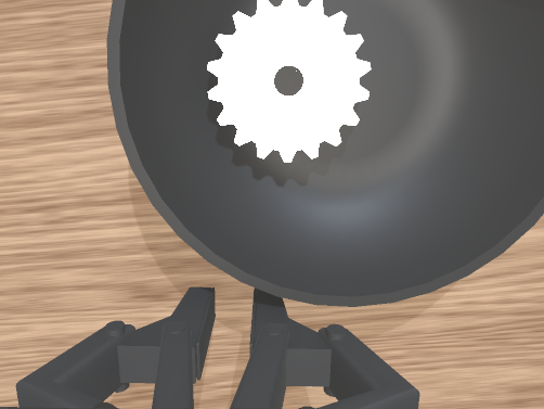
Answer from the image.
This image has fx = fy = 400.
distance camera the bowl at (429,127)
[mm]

The bowl at (429,127) lies at roughly 125 millimetres from the camera.

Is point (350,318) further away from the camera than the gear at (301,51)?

Yes

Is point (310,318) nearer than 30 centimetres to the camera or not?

Yes

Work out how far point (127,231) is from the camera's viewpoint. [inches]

From the viewpoint of this photo, point (127,231) is 5.3 inches away.

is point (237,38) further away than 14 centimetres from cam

No

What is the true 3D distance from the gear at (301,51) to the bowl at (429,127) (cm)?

From the gear at (301,51) to the bowl at (429,127) it is 4.7 centimetres.

